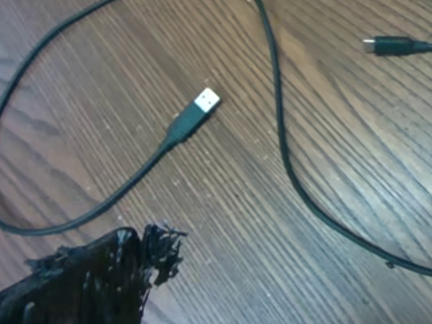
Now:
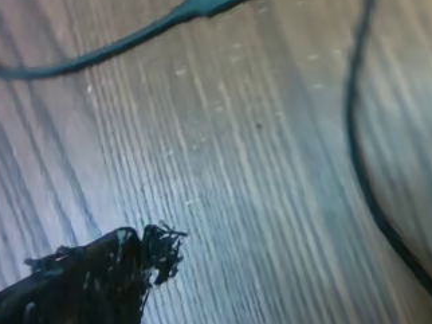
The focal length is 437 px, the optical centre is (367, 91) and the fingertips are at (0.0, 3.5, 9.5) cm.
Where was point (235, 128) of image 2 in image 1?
[222, 203]
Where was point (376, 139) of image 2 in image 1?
[310, 174]
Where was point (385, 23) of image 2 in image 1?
[293, 103]
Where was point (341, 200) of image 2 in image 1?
[303, 221]
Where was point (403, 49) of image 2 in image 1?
[309, 116]
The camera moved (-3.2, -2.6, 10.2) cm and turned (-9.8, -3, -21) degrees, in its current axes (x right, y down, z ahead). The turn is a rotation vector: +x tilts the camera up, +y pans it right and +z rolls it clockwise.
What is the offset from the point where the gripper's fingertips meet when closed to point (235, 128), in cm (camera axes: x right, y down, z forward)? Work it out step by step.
Match in image 1: (222, 203)
Lens distortion: small
Corrected for the turn = (222, 203) rotated by (9.8, 3, 21) degrees = (233, 74)
Parallax in y = 74 − 128 = -54 px
Pixels from centre = 74 − 91 = -17 px
Depth = (focal length × move down − pixels from centre × move ahead) / parallax = (437 × (-2.6) − (-17) × 10.2) / (-54) = (-1136.2 − (-173.4)) / (-54) = -962.8 / (-54) = 17.8 cm
Right of the camera = (x − centre x) × depth / focal length = (235 − 367) × 17.8 / 437 = -5.4 cm
Down from the camera = (y − centre y) × depth / focal length = (128 − 91) × 17.8 / 437 = 1.5 cm
From the fingertips = (right, down, depth) − fingertips = (-5.4, 1.5, 17.8) − (0.0, 3.5, 9.5) = (-5.4, -2.0, 8.3) cm
Would the fingertips close on that exact spot? no
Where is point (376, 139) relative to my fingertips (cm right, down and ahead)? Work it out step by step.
Match in image 1: (310, 174)
Lens distortion: small
Corrected for the turn = (310, 174) rotated by (9.8, 3, 21) degrees = (321, 78)
Parallax in y = 78 − 139 = -61 px
Pixels from centre = 78 − 91 = -13 px
Depth = (focal length × move down − pixels from centre × move ahead) / parallax = (437 × (-2.6) − (-13) × 10.2) / (-61) = (-1136.2 − (-132.6)) / (-61) = -1003.6 / (-61) = 16.5 cm
Right of the camera = (x − centre x) × depth / focal length = (376 − 367) × 16.5 / 437 = 0.3 cm
Down from the camera = (y − centre y) × depth / focal length = (139 − 91) × 16.5 / 437 = 1.8 cm
From the fingertips = (right, down, depth) − fingertips = (0.3, 1.8, 16.5) − (0.0, 3.5, 9.5) = (0.3, -1.7, 7.0) cm
Would the fingertips close on that exact spot? no
